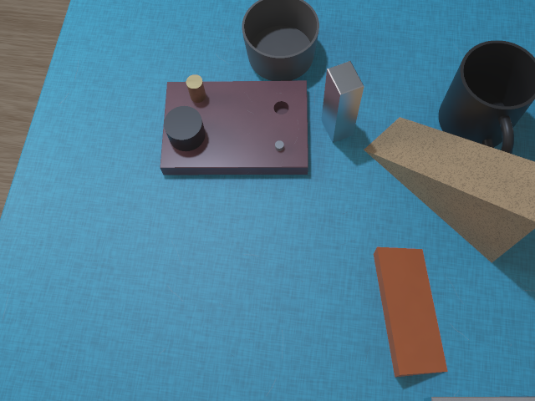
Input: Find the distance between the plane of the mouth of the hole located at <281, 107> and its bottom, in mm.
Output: 11
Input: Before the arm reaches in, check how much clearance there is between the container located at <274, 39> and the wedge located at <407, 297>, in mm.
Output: 208
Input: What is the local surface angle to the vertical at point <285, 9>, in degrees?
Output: 4
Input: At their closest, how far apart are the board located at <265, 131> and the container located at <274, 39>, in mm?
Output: 8
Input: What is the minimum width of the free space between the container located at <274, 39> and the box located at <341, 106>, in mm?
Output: 54
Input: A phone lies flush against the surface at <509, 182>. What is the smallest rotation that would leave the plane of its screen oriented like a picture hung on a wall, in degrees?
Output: 55
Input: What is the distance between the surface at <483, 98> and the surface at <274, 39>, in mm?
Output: 234
